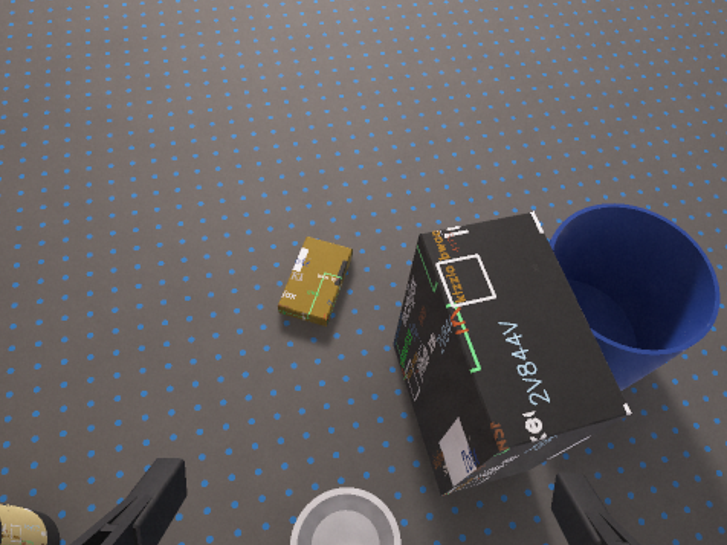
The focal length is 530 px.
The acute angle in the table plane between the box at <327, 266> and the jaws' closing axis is 76 degrees.
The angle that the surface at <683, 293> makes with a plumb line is 0 degrees.
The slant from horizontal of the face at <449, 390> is 90 degrees.
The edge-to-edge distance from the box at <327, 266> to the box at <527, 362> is 4.7 cm.
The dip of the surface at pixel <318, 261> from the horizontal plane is 0 degrees.
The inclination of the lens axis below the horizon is 59 degrees.
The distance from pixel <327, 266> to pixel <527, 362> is 19.0 cm.
